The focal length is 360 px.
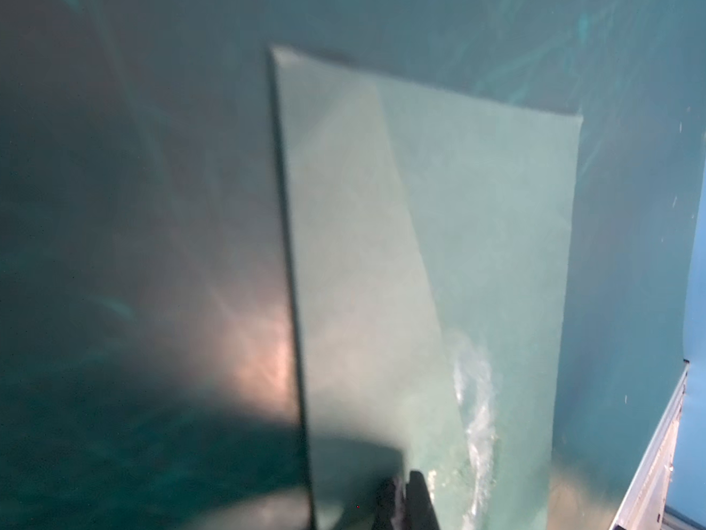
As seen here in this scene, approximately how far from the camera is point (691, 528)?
486mm

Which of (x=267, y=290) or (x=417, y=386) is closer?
(x=267, y=290)

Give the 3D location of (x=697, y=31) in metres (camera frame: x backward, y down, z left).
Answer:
(-0.179, -0.126, -0.197)

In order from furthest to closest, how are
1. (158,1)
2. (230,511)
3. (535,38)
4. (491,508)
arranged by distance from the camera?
1. (491,508)
2. (535,38)
3. (230,511)
4. (158,1)

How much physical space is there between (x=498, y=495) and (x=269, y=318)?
126 mm

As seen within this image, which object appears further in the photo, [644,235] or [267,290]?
[644,235]

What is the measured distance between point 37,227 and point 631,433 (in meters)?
0.37

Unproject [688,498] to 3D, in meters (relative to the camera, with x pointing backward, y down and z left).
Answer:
(-0.472, 0.335, -0.514)

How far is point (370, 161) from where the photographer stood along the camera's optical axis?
2.87 inches

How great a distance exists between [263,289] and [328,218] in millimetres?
17

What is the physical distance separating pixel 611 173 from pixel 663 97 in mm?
69

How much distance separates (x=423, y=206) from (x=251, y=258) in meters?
0.04

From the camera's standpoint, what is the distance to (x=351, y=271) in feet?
0.25

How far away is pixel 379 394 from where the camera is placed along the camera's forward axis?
0.09 meters

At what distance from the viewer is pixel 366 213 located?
0.247ft

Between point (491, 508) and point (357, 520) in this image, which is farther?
point (491, 508)

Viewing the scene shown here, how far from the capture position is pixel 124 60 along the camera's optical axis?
50 mm

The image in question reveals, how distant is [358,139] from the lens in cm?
7.0

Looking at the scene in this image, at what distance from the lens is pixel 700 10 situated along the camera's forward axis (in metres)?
0.17

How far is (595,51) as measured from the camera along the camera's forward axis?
0.11m

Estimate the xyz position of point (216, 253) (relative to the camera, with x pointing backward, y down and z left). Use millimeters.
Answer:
(-61, -2, 21)

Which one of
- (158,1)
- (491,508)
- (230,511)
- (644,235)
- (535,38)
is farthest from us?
(644,235)

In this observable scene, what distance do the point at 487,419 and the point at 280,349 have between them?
85 mm
